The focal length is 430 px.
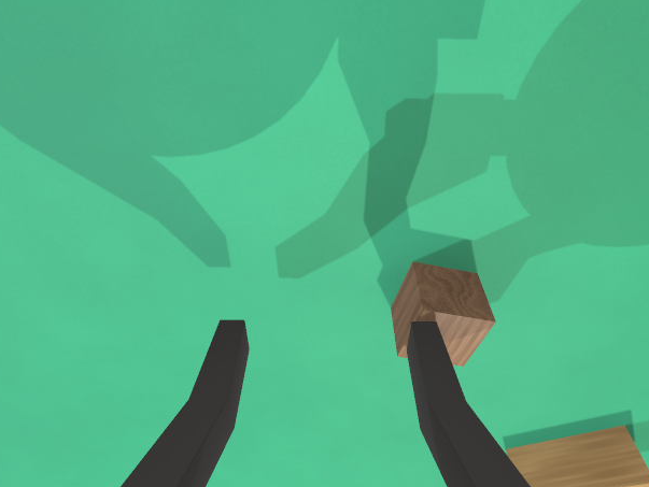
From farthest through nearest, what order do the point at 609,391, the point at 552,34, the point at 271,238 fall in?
the point at 609,391 → the point at 271,238 → the point at 552,34

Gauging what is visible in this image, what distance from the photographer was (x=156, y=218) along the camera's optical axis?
112 mm

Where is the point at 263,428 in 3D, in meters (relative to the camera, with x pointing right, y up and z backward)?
(-0.026, -0.078, -0.181)

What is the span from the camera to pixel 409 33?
83 millimetres

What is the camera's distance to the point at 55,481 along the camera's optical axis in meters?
0.217

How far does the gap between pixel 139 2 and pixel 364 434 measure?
0.172 meters

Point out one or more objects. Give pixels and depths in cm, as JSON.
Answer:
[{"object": "block", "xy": [586, 466], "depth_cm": 17.2}]

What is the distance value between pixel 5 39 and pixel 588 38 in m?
0.114

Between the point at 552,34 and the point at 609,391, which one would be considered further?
the point at 609,391

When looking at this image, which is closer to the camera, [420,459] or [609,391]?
[609,391]

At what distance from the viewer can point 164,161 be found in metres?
0.102

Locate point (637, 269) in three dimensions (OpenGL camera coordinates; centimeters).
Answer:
(8.9, -0.7, -12.1)

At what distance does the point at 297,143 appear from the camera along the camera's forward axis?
3.86 inches

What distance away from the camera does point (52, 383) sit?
162 millimetres

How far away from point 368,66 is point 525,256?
0.227 feet

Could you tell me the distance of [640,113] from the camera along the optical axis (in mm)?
92

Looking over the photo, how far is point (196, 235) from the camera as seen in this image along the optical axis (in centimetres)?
11.6

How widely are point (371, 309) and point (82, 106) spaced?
0.093m
